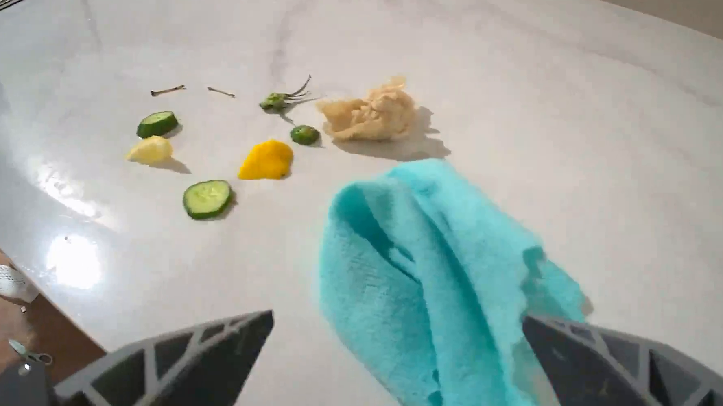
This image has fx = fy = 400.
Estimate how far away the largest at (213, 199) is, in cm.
22.3
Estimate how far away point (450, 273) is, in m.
0.163
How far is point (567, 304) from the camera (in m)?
0.184
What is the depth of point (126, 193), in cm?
22.5
